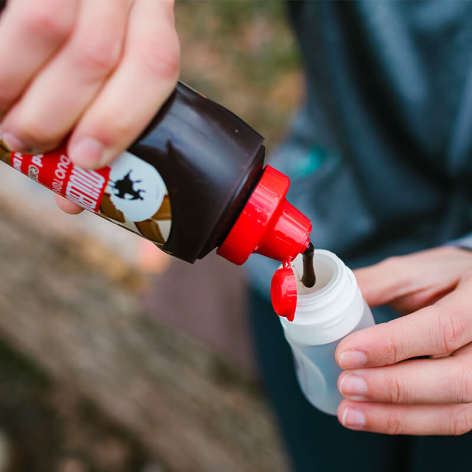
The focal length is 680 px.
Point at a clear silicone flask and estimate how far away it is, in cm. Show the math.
Position in the image: (320, 324)
Edge pixels: (319, 409), (320, 249)
Apparent size = √((320 - 319)² + (409 - 249)²) = 160 px
Actual size ≈ 8.0 cm
Distance = focal length · actual size / apparent size = 680 · 8.0 / 160 = 34.0 cm
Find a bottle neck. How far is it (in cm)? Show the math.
Position in the image: (325, 302)
Edge pixels: (312, 344), (337, 257)
Apparent size = √((337 - 312)² + (344 - 257)²) = 91 px
Actual size ≈ 4.5 cm
Distance = focal length · actual size / apparent size = 680 · 4.5 / 91 = 33.6 cm
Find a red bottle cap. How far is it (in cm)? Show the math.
Position in the image: (267, 223)
Edge pixels: (239, 265), (289, 180)
Apparent size = √((289 - 239)² + (265 - 180)²) = 99 px
Actual size ≈ 4.7 cm
Distance = focal length · actual size / apparent size = 680 · 4.7 / 99 = 32.3 cm
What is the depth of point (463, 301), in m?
0.335
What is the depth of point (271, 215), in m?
0.314
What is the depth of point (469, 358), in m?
0.336
